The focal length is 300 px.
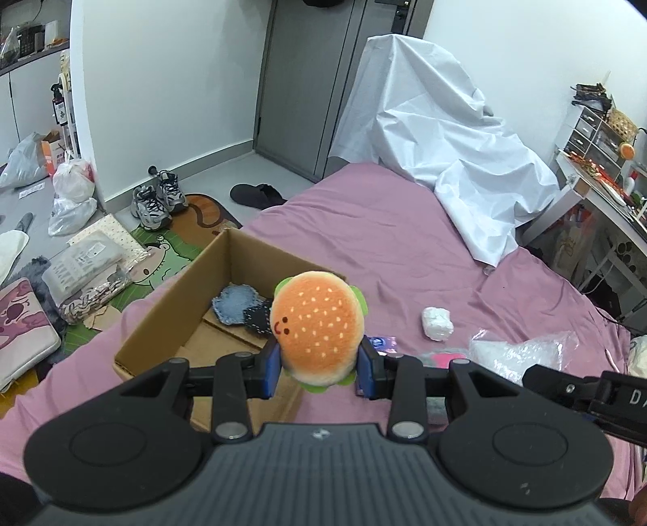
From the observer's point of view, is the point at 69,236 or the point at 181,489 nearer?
the point at 181,489

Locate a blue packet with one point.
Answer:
(382, 343)

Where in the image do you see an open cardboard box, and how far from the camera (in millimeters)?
(170, 324), 276 millimeters

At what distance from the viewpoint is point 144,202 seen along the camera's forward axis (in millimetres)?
1003

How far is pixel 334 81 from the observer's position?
1.14 m

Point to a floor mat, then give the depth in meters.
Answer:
(162, 250), 0.979 meters

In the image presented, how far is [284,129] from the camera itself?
1433 mm

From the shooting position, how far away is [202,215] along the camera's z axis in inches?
45.29

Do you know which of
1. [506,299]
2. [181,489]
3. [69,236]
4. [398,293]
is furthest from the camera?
[69,236]

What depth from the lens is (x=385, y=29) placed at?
87.0 cm

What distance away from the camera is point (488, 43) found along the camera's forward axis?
0.69 m

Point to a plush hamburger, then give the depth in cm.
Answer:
(318, 326), 13.0 cm

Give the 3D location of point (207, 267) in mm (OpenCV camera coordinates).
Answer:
(-123, -3, 314)

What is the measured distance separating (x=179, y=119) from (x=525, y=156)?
131.8 centimetres

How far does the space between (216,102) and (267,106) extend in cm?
30.2

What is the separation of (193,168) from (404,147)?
108.0 centimetres

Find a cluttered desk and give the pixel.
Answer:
(599, 185)

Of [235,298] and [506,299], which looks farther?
[506,299]

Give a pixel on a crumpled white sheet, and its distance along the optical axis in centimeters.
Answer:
[437,161], 69.1 centimeters

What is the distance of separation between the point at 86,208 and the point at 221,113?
77.8 cm

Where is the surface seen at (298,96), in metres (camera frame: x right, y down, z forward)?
(-0.106, -0.837, 1.280)

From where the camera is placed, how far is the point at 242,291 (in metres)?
0.36

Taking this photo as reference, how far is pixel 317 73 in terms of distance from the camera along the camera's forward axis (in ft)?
3.78
